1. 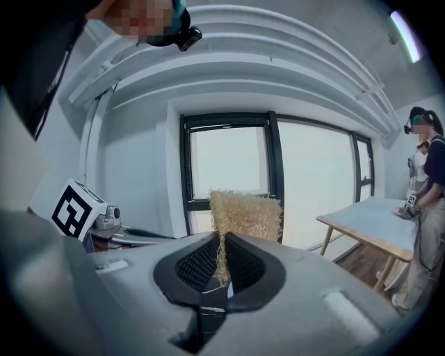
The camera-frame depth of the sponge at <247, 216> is 4.0 inches.
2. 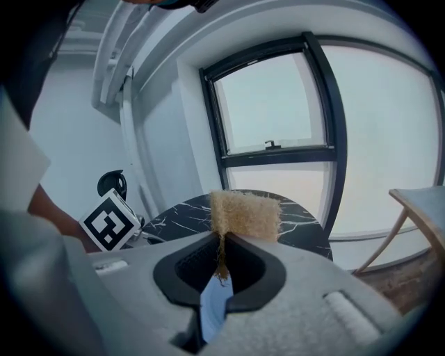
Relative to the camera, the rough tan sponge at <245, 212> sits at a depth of 4.1 inches.
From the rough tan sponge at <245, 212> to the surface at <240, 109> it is 36.3 inches.
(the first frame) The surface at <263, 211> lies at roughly 4.1 inches from the camera.
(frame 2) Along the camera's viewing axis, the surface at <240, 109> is 30.7 inches out.
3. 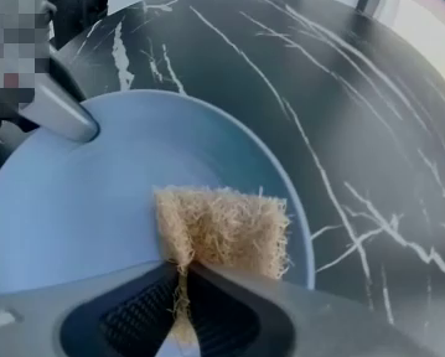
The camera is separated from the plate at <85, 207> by 4.9 inches.
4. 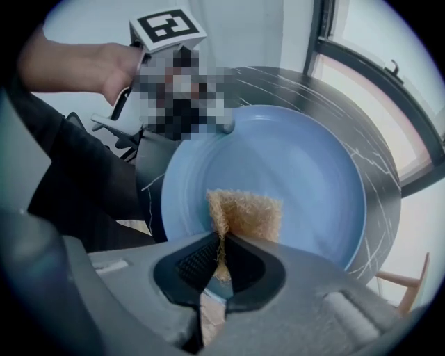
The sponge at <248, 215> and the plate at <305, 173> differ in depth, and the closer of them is the sponge.
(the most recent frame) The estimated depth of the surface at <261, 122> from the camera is 6.2 inches.
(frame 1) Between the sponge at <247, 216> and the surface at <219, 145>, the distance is 40.0 inches.
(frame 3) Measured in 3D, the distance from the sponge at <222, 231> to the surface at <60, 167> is 6.0 inches.
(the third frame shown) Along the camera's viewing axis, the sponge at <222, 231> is 4.3 inches out.
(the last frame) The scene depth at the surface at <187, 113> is 4.4 inches.
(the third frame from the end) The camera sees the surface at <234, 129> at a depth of 34.3 inches.
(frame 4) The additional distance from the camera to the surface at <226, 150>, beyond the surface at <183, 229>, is 1.7 inches.
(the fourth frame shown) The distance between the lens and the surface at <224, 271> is 3.8 inches.
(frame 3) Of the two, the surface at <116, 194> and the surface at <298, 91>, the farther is the surface at <298, 91>.
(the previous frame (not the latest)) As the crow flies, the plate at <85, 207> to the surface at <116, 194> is 1.2 inches.
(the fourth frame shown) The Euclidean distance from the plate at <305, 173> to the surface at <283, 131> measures 3.0 inches.
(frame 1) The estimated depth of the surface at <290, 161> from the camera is 41.0 inches.
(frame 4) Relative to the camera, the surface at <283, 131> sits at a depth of 5.9 inches.
